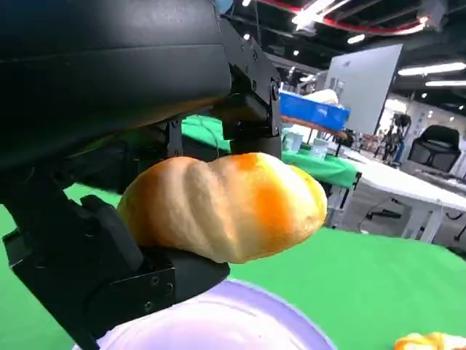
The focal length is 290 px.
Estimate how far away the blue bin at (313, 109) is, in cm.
88.3
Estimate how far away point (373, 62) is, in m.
1.193
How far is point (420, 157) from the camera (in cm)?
260.4
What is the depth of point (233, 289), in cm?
28.1
